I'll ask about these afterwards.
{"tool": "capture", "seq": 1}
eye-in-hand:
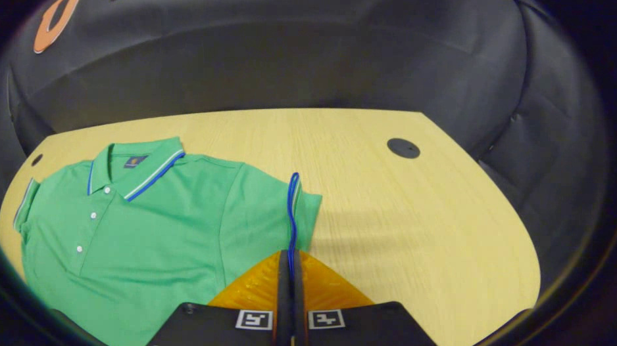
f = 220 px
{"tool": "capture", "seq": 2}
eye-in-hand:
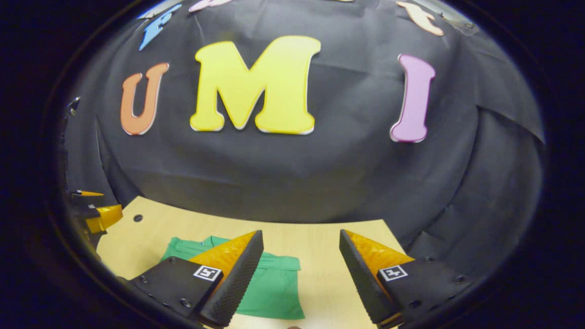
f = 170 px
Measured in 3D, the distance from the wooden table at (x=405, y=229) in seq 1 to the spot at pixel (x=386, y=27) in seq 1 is 37.0 cm.
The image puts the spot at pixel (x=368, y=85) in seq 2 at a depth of 35.5 cm.
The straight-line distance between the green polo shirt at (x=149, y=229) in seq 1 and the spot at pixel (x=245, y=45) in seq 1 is 33.5 cm.
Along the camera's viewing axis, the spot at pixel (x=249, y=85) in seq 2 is 36.9 cm out.
